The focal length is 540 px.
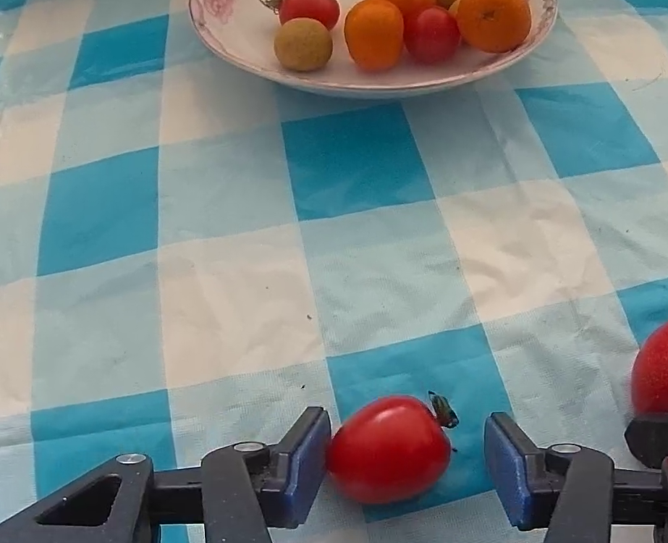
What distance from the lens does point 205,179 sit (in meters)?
0.22

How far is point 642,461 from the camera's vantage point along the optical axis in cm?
14.5

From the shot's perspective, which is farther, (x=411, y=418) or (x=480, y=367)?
(x=480, y=367)

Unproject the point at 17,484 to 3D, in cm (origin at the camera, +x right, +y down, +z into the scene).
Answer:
(-11.5, 7.2, 15.7)

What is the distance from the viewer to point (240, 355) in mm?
181

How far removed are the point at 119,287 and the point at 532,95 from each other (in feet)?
0.66

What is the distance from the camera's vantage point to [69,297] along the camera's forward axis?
0.19 m

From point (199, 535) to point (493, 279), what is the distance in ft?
0.44

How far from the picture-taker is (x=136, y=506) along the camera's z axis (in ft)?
0.26

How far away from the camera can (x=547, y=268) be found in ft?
0.63

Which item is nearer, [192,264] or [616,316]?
[616,316]

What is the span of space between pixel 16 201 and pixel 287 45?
0.14 m

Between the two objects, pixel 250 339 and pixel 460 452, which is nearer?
pixel 460 452

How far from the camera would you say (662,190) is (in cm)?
20.5

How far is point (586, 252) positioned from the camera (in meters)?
0.19

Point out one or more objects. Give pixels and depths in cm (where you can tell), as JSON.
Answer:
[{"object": "checked tablecloth", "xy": [341, 215], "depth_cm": 20.8}, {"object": "plate", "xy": [239, 47]}]

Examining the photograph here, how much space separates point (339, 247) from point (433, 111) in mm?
83

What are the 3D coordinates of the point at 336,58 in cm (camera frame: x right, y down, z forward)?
(-0.1, -10.1, 24.4)
